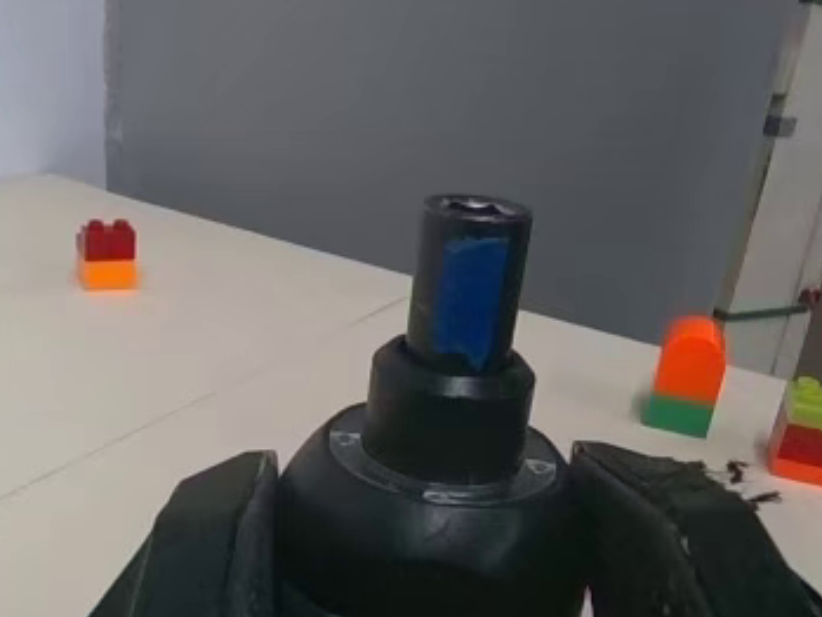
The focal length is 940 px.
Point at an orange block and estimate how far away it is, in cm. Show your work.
Pixel: (691, 366)
Endpoints: (685, 398), (702, 317)
Apparent size = √((702 - 685)² + (398 - 317)²) = 83 px
True size ≈ 4.2 cm
Depth = focal length × true size / apparent size = 940 × 4.2 / 83 = 47.6 cm
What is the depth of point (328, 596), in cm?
9.2
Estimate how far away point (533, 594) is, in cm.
9.1
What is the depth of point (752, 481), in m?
0.435
